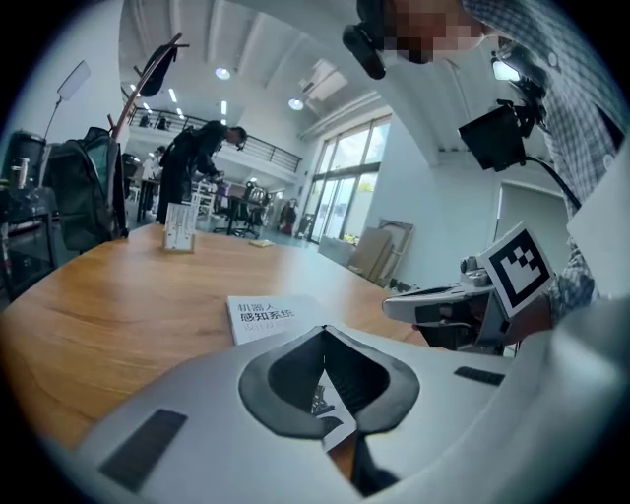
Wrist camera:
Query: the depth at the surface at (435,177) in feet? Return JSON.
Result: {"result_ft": 7.0}
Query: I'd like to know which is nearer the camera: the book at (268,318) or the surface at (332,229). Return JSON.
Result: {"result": "book at (268,318)"}
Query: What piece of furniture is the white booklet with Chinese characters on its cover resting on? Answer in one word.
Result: Table
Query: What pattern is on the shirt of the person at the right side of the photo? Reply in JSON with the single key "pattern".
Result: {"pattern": "checked"}
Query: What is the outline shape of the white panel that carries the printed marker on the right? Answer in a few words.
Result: Roughly square
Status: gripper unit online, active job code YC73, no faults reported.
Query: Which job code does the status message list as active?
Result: The active job code is YC73.
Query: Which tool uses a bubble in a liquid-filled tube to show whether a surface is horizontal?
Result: A spirit level uses a bubble in a liquid-filled tube to do this.
